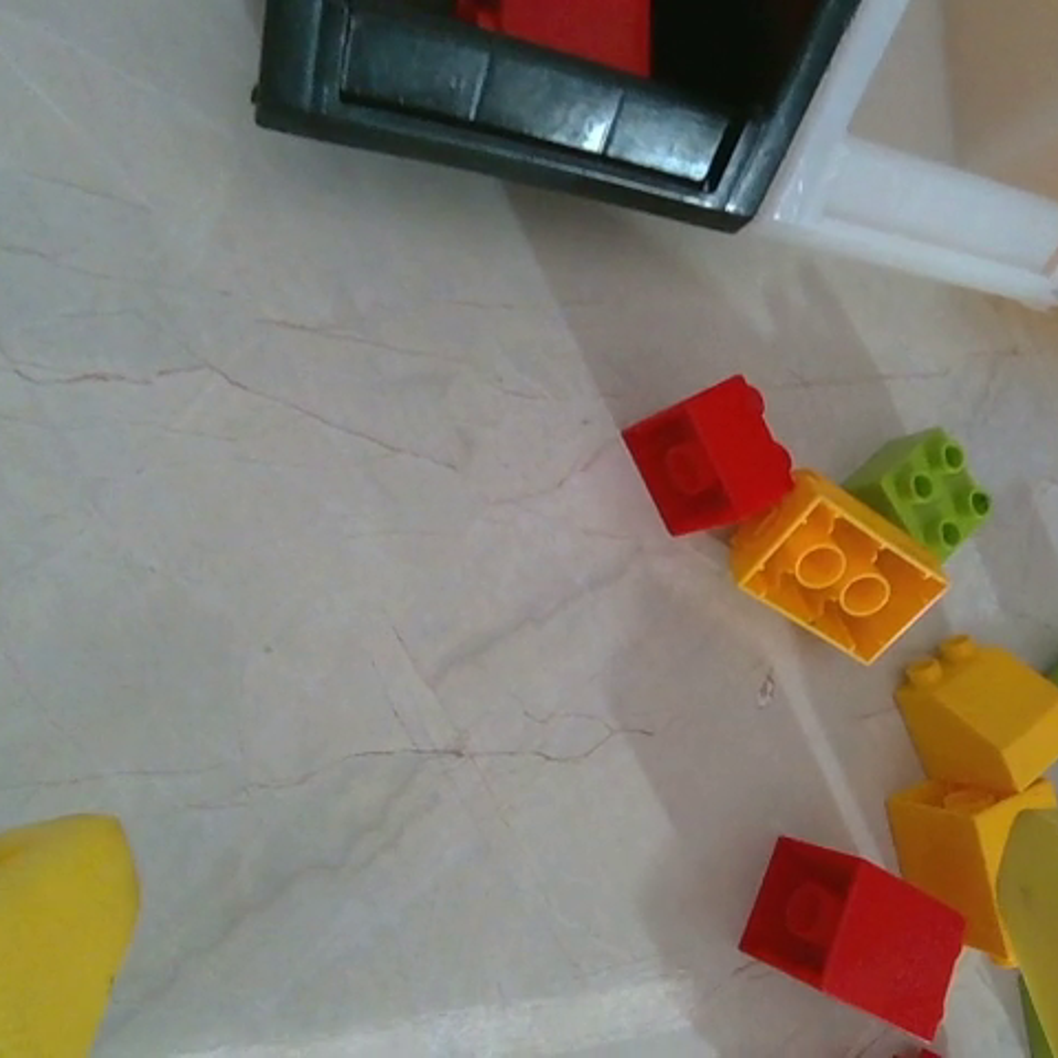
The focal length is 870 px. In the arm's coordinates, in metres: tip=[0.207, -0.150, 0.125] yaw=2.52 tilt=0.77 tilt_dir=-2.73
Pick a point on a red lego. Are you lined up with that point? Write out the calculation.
Red lego: at (849, 933)
Going straight down, the gripper lands at: (341, 777)
Gap right in the picture ≈ 0.113 m
Gap up in the picture ≈ -0.039 m
Picture right, in the arm's axes = (cos(yaw), sin(yaw)) = (cos(2.52), sin(2.52)) = (-0.813, 0.582)
Picture up, in the arm's axes = (-sin(yaw), cos(yaw)) = (-0.582, -0.813)
Move = gap right * picture right + gap up * picture up = 0.113 * (-0.813, 0.582) + (-0.039) * (-0.582, -0.813) = (-0.069, 0.097) m
New position = tip + move = (0.207, -0.150) + (-0.069, 0.097) = (0.138, -0.053) m
Distance to move = sqrt((-0.069)^2 + 0.097^2) = 0.119 m
Lined up (within 0.02 m)? 0.119 >= 0.02, so no
